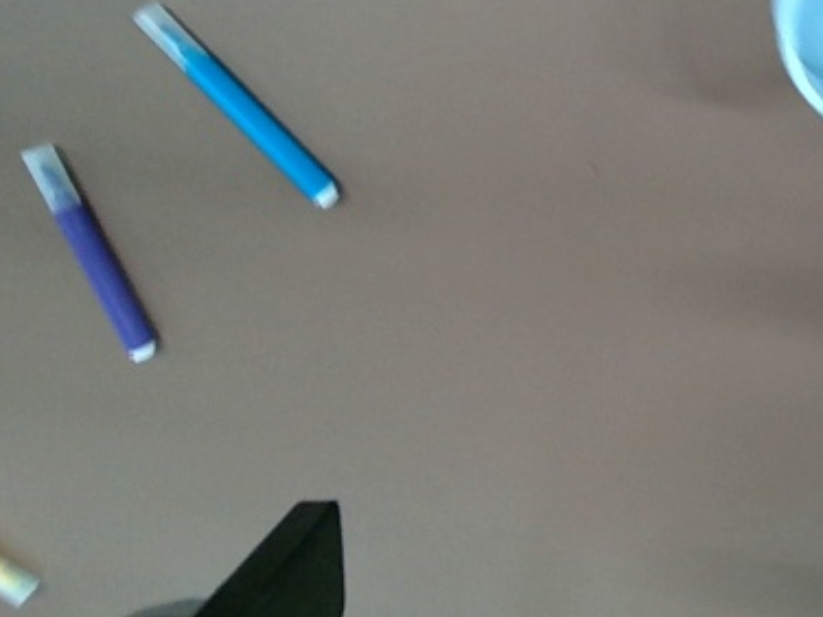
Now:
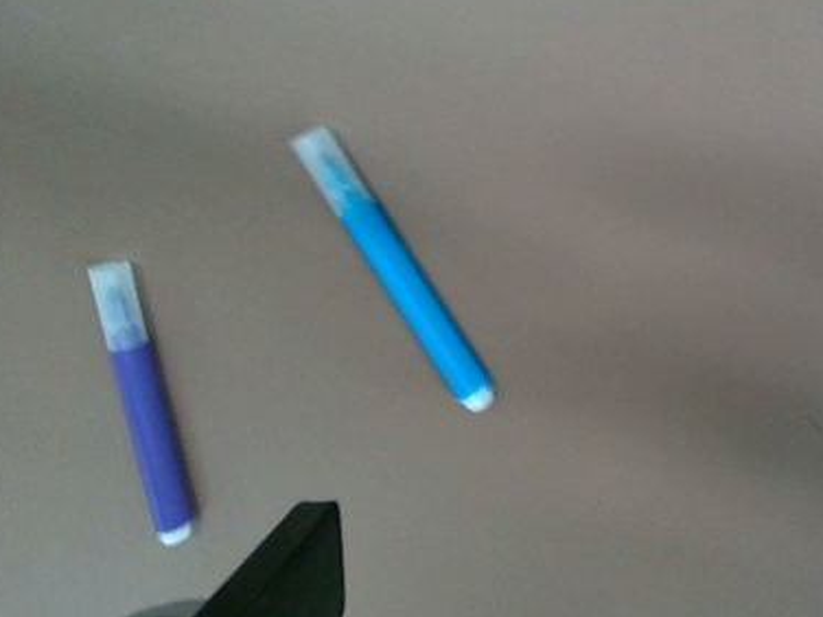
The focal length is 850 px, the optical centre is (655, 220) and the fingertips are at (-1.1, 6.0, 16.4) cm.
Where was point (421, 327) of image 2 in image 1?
[265, 144]
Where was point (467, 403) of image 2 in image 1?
[318, 201]
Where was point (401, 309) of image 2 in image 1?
[248, 134]
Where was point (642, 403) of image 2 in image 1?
[453, 176]
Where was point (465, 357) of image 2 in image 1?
[308, 164]
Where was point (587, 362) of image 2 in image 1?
[400, 150]
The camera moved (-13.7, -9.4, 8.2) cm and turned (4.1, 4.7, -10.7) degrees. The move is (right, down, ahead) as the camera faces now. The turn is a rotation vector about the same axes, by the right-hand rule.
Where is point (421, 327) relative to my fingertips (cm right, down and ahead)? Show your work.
In image 1: (265, 144)
Lens distortion: small
With the camera's turn undone = (265, 144) rotated by (-4.1, -4.7, 10.7) degrees = (197, 123)
Shift in x = 197 - 421 = -224 px
Pixels from centre = 197 - 655 = -458 px
Depth = (focal length * move right - pixels from centre * move ahead) / shift = (850 * (-13.7) - (-458) * 8.2) / (-224) = (-11645 - (-3755.6)) / (-224) = -7889.4 / (-224) = 35.2 cm
Right of the camera = (x - centre x) * depth / focal length = (421 - 655) * 35.2 / 850 = -9.7 cm
Down from the camera = (y - centre y) * depth / focal length = (327 - 220) * 35.2 / 850 = 4.4 cm
Offset = (right, down, depth) - fingertips = (-9.7, 4.4, 35.2) - (-1.1, 6.0, 16.4) = (-8.6, -1.6, 18.8) cm
Between the fingers? no
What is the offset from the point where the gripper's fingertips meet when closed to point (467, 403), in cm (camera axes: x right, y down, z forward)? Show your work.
In image 1: (318, 201)
Lens distortion: small
With the camera's turn undone = (318, 201) rotated by (-4.1, -4.7, 10.7) degrees = (240, 191)
Shift in x = 240 - 467 = -227 px
Pixels from centre = 240 - 655 = -415 px
Depth = (focal length * move right - pixels from centre * move ahead) / shift = (850 * (-13.7) - (-415) * 8.2) / (-227) = (-11645 - (-3403)) / (-227) = -8242 / (-227) = 36.3 cm
Right of the camera = (x - centre x) * depth / focal length = (467 - 655) * 36.3 / 850 = -8.0 cm
Down from the camera = (y - centre y) * depth / focal length = (403 - 220) * 36.3 / 850 = 7.8 cm
Offset = (right, down, depth) - fingertips = (-8.0, 7.8, 36.3) - (-1.1, 6.0, 16.4) = (-6.9, 1.8, 19.9) cm
Between the fingers? no
